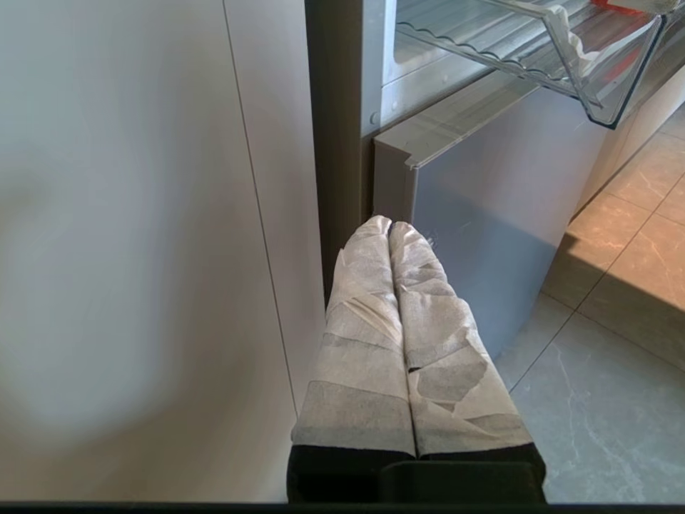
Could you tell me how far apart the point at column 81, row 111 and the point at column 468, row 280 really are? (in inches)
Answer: roughly 20.7 in
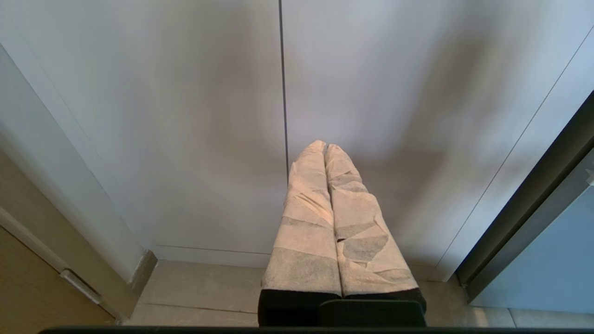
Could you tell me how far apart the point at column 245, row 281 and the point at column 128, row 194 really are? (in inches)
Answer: roughly 20.2 in
